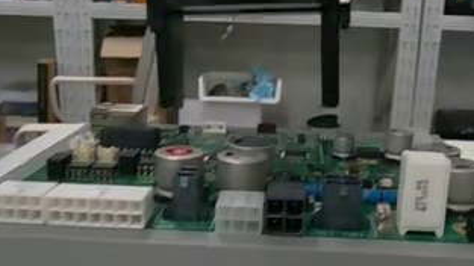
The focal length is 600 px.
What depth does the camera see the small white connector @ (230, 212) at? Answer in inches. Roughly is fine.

7 inches

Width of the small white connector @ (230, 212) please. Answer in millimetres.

15 millimetres

